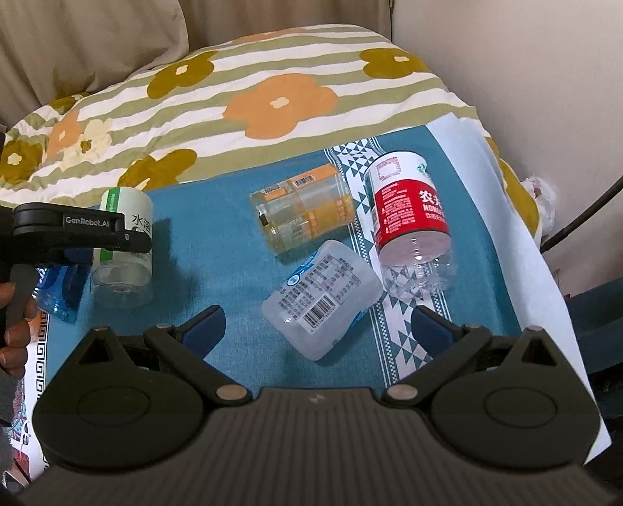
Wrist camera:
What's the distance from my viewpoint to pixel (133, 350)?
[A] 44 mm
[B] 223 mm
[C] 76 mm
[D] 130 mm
C
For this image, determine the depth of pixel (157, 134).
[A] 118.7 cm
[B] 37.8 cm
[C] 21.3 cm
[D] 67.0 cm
D
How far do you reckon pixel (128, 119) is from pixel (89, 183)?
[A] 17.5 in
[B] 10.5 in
B
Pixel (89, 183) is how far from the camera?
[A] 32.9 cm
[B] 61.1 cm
B
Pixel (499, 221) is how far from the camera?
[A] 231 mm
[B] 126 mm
A
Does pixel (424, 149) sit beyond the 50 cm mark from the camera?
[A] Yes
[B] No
B
